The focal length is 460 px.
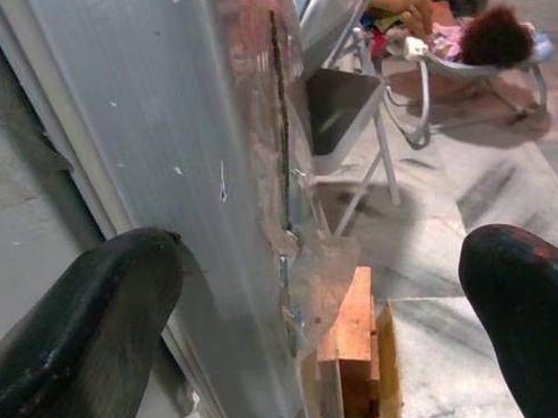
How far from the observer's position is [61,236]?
0.102 meters

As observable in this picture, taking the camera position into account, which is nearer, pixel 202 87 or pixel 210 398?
pixel 202 87

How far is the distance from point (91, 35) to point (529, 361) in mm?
92

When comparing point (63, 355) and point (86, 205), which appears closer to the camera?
point (63, 355)

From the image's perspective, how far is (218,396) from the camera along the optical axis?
0.484 ft

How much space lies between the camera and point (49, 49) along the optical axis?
3.11 inches

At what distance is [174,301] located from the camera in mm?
94

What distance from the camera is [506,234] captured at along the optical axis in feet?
0.291

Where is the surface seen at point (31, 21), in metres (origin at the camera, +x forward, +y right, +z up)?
(0.077, -0.040, 0.030)

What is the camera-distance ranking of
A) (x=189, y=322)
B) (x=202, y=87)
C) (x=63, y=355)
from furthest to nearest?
(x=189, y=322)
(x=202, y=87)
(x=63, y=355)

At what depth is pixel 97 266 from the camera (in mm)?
75

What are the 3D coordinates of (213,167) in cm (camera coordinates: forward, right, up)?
(9.4, -1.3, 0.8)

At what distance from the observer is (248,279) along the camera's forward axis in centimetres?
11.1

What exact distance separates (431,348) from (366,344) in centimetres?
23.9

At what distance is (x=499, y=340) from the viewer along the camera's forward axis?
8.8 cm

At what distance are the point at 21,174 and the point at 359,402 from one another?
78.9cm

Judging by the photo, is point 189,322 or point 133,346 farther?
point 189,322

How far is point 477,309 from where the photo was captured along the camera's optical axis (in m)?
0.097

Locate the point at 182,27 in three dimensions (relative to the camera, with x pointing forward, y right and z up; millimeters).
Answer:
(80, -16, 31)

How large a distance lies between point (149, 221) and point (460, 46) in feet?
4.461

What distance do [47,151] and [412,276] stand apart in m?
1.012

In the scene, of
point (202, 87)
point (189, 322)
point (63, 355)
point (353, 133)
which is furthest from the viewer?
point (353, 133)
